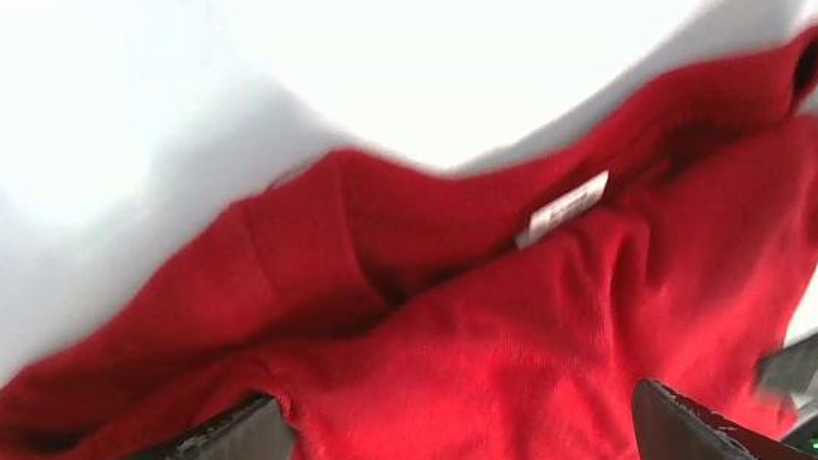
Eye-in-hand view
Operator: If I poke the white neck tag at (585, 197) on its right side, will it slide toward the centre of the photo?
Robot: Yes.
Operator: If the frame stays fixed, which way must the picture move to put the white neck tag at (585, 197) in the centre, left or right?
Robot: Left.
